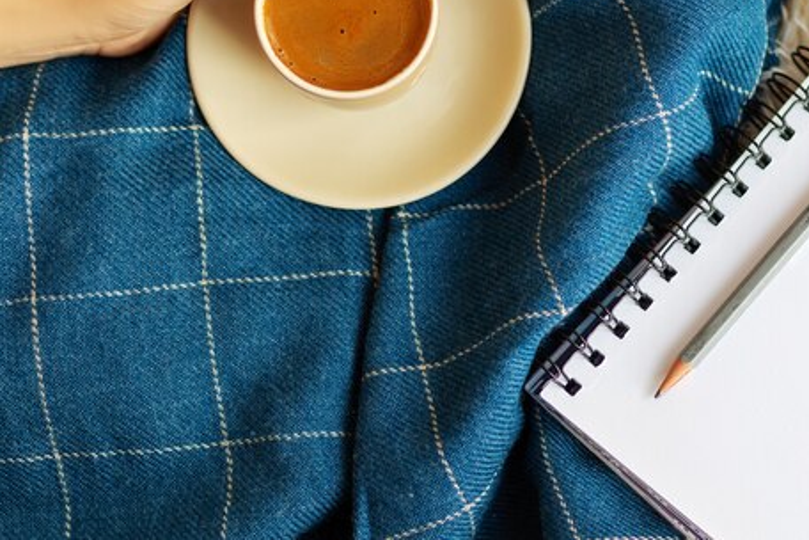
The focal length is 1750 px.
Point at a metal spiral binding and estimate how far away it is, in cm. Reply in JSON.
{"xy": [749, 146], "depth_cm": 62.5}
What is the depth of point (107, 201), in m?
0.617
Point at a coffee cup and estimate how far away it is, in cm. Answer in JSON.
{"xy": [346, 11], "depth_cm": 60.2}
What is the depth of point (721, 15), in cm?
61.2
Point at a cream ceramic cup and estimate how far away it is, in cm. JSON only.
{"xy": [323, 91], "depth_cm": 58.4}
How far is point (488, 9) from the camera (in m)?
0.629
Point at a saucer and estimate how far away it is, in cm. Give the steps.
Location: (368, 132)
Opposite edges: (204, 118), (531, 36)
Size in pixels = √((531 − 204)² + (118 − 36)²) = 337 px
Actual size ≈ 12.0 cm
Distance = focal length × actual size / size in pixels = 1750 × 12.0 / 337 = 62.3 cm
